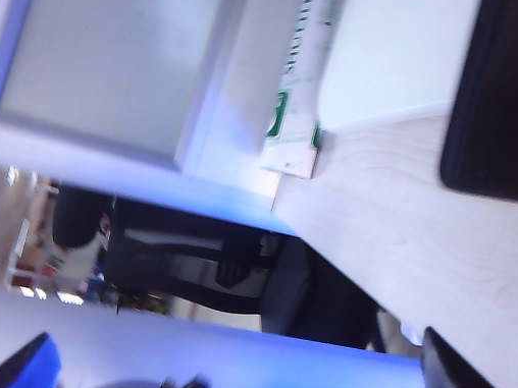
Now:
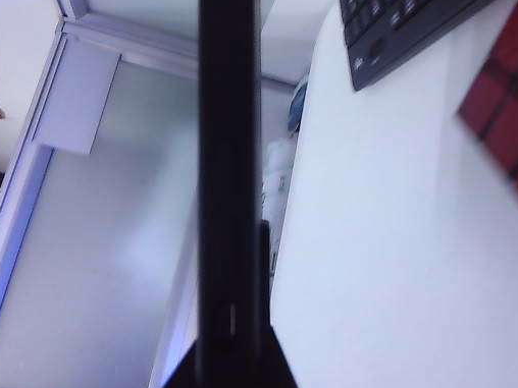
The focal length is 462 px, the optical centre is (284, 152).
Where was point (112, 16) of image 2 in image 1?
out of view
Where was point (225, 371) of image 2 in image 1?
moved
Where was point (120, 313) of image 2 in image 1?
[151, 61]
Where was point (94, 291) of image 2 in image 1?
[122, 33]
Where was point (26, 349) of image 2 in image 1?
[49, 83]
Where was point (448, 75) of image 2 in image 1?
out of view
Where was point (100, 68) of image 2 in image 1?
out of view
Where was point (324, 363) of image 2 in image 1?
[444, 29]
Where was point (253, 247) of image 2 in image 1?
on the gripper
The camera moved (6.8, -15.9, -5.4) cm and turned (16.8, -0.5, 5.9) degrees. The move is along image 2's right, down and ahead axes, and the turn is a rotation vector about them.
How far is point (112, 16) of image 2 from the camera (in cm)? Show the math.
Same point in image 1: out of view, so can't triangulate
Depth ≈ 74.5 cm
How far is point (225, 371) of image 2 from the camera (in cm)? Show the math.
Same point in image 1: it moved, so can't triangulate
Depth ≈ 7.4 cm
